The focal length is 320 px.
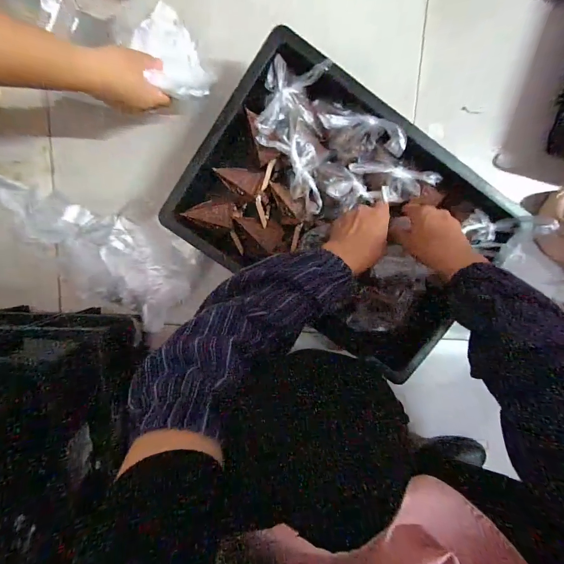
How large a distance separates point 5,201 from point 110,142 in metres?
0.205

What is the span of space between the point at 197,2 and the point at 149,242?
39.0cm

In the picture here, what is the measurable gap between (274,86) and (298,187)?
0.450ft

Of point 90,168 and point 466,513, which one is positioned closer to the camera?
point 466,513

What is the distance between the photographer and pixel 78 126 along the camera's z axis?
1.780ft

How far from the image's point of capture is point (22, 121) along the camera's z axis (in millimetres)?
525

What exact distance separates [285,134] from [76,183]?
1.182 feet

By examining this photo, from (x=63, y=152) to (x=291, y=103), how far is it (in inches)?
15.13

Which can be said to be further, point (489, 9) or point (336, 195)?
point (489, 9)

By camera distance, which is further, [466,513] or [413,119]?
[413,119]

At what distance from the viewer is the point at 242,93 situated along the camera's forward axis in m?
0.442

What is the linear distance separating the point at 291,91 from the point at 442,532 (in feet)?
1.817

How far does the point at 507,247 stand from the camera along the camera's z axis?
45.1 centimetres

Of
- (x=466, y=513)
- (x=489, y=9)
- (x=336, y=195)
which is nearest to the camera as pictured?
(x=466, y=513)

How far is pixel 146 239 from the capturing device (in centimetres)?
54.6

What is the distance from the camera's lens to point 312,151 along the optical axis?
1.525 ft

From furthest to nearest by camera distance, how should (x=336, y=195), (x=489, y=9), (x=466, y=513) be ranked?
(x=489, y=9)
(x=336, y=195)
(x=466, y=513)

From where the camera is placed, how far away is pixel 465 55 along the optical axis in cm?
50.8

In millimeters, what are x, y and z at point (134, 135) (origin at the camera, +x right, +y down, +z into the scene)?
(-238, -237, 524)

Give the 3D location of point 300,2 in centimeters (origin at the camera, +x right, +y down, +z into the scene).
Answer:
(2.8, -43.4, 50.2)

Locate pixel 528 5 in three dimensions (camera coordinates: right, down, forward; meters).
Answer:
(0.366, -0.411, 0.482)

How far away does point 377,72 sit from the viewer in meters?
0.513

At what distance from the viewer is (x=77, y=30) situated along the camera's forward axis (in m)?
0.502
